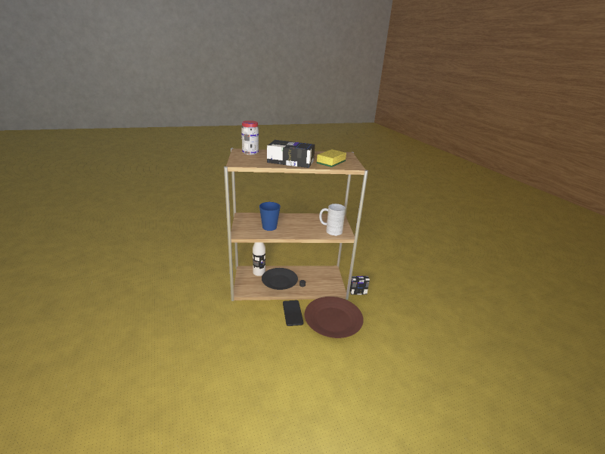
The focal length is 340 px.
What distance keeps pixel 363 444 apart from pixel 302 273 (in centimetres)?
80.9

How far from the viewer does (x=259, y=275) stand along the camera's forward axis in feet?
5.33

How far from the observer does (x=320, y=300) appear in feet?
4.89

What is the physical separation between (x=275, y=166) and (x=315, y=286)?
2.035 feet

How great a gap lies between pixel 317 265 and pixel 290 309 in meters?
0.34

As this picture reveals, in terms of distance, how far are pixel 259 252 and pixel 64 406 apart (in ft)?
2.82

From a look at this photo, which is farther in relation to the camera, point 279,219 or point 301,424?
point 279,219

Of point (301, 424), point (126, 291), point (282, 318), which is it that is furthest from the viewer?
point (126, 291)

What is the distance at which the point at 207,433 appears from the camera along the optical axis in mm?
983

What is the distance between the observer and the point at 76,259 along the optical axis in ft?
5.52

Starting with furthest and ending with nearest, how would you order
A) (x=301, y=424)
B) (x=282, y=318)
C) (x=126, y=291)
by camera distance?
(x=126, y=291) → (x=282, y=318) → (x=301, y=424)

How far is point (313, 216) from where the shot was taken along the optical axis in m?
1.55

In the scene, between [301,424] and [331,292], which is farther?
[331,292]

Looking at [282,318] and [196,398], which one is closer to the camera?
[196,398]

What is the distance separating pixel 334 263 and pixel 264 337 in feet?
2.00

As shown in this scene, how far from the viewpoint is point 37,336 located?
1.25 m

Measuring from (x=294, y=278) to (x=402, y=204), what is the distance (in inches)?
49.44

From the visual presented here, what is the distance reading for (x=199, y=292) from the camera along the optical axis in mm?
1521

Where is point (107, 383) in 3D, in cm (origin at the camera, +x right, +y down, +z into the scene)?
(-62.9, 50.4, 110.4)

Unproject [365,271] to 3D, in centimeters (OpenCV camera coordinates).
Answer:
(32.1, 22.5, 173.7)

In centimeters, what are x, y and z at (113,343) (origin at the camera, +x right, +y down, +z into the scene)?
(-68.6, 42.5, 124.4)

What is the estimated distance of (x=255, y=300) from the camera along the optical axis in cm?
149.7

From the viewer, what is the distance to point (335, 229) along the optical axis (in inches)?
55.11
